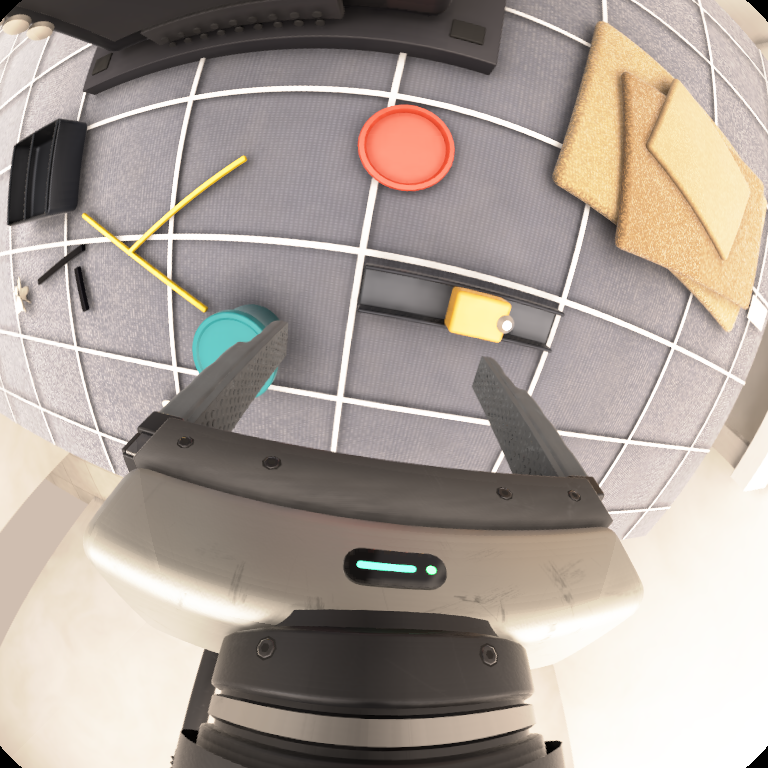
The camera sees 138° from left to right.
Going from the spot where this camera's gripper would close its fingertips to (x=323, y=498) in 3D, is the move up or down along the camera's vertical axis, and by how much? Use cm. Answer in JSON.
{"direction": "down", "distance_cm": 4.4}

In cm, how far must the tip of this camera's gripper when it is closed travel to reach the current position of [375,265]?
9.2

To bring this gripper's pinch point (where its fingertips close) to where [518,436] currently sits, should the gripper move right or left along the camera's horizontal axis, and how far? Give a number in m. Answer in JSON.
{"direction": "right", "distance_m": 0.063}

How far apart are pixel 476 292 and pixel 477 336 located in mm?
37

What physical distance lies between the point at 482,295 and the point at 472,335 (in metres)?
0.034

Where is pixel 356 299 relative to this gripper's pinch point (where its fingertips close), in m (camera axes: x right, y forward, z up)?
(-0.025, 0.073, 0.057)

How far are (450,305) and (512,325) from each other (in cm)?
5.4

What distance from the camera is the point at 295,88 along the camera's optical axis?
0.187 metres

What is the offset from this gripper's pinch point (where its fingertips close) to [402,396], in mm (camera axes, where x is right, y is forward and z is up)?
(20, 125, -32)

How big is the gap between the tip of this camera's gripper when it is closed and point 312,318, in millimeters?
119

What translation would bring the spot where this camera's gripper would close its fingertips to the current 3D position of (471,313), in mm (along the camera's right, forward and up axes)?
(70, 35, 37)

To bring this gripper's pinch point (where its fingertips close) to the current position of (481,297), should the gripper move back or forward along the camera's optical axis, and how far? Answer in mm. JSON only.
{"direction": "forward", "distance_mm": 30}

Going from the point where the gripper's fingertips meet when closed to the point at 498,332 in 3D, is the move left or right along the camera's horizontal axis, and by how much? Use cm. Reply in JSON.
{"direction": "right", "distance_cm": 9.5}

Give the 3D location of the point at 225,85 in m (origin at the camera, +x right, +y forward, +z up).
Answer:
(-0.152, 0.181, 0.287)

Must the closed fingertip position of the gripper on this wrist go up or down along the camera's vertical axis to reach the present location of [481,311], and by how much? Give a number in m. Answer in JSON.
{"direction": "up", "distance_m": 0.039}

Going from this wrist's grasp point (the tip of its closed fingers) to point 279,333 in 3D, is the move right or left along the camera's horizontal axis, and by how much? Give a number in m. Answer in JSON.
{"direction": "left", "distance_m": 0.062}

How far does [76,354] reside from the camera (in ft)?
0.999

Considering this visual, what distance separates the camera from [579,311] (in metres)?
0.283

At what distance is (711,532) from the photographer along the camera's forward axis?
0.431 meters

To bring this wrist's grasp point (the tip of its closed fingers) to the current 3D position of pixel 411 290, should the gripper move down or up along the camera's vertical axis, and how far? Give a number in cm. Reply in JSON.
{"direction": "up", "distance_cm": 6.4}
